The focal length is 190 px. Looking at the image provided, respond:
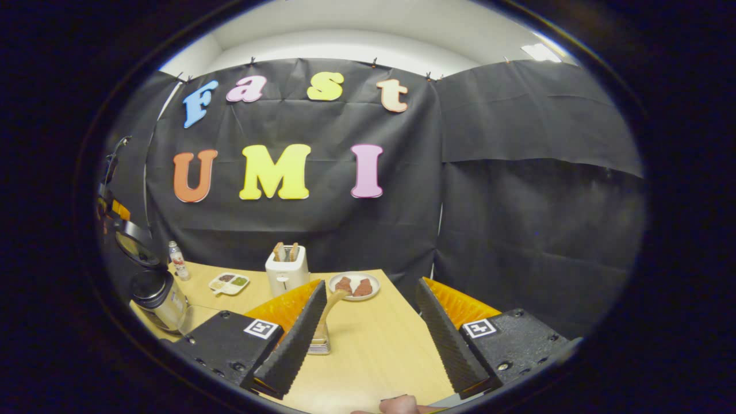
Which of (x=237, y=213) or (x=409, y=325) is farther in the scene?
(x=237, y=213)

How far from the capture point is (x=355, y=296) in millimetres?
588

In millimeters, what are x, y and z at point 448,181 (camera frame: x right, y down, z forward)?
(463, -185, 1003)

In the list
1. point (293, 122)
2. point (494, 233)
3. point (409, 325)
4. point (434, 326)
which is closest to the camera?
point (434, 326)

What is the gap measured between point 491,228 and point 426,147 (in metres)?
0.64

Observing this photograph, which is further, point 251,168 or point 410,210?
point 410,210

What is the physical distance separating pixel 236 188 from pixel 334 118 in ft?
2.22

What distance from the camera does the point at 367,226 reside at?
97.7cm

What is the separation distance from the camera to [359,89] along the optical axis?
922mm

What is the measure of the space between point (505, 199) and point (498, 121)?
0.46 meters

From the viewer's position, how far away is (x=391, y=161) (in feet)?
3.20

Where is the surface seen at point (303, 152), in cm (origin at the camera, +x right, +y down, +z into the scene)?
(-33.8, -33.2, 86.5)

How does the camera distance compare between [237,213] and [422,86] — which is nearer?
[237,213]

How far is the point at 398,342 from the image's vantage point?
1.220 feet

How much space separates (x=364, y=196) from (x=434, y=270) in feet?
2.21

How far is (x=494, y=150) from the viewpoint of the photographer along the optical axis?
2.318ft

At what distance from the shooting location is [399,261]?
1.04 metres

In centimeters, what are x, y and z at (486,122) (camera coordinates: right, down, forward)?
(61.8, -52.2, 72.6)

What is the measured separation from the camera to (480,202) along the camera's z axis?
2.642ft

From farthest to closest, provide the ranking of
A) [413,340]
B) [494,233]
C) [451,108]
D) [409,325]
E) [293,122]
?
1. [451,108]
2. [293,122]
3. [494,233]
4. [409,325]
5. [413,340]

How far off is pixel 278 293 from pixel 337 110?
1.04 m

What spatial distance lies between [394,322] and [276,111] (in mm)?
1192

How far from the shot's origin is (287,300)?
10.4 cm
